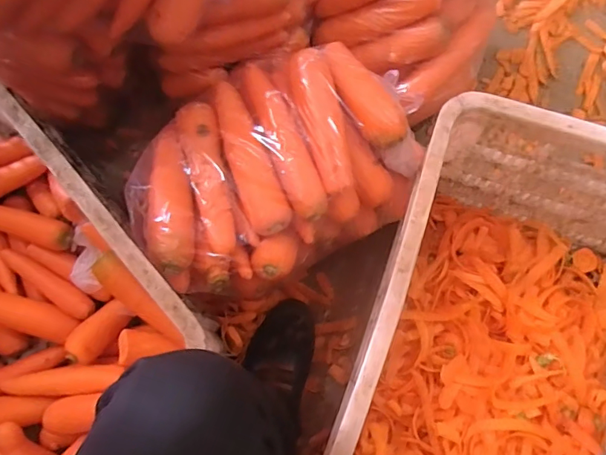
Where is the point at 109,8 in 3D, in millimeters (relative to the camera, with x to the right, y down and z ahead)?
(-211, -238, 524)

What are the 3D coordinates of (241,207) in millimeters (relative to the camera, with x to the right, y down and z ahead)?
(-69, -22, 539)

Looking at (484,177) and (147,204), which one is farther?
(484,177)

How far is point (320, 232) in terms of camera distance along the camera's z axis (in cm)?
56.7

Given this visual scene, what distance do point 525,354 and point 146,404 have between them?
1.742 feet

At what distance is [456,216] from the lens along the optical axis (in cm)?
71.2

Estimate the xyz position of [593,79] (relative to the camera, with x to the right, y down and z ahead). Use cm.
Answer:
(48.0, -24.4, 79.7)

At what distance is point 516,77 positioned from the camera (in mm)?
803

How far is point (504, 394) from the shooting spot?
2.075ft

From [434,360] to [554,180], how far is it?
0.276 meters

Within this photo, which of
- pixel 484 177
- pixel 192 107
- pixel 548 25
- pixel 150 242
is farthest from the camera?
pixel 548 25

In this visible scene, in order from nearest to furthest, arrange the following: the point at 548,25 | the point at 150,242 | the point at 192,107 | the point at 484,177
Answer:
1. the point at 150,242
2. the point at 192,107
3. the point at 484,177
4. the point at 548,25

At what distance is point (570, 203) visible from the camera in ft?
2.013

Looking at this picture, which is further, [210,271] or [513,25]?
[513,25]

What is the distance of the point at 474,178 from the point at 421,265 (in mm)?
145

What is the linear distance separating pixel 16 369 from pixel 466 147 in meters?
0.649

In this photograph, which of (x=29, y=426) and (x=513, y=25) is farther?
(x=513, y=25)

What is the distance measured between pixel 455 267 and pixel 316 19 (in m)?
0.401

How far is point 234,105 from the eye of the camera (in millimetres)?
574

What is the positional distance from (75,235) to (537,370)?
64.2 cm

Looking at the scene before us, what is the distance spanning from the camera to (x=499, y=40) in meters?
0.821

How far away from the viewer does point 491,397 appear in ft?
2.071

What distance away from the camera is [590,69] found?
801 mm
